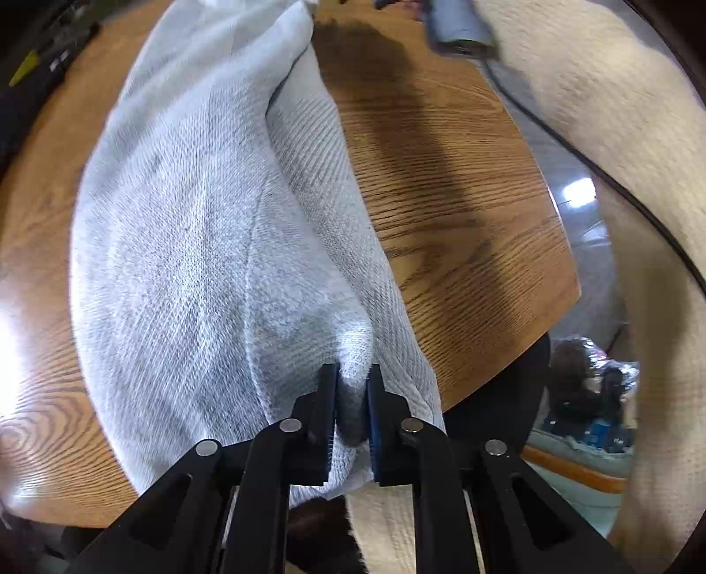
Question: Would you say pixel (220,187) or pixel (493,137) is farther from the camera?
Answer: pixel (493,137)

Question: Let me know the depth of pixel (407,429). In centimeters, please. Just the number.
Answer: 7.7

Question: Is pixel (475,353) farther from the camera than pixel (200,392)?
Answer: yes

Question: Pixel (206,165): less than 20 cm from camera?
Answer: yes

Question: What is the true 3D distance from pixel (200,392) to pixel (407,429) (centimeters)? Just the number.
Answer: 10.9

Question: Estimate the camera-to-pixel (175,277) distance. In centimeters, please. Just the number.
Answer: 12.4

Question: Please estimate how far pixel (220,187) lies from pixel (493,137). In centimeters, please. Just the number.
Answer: 28.2

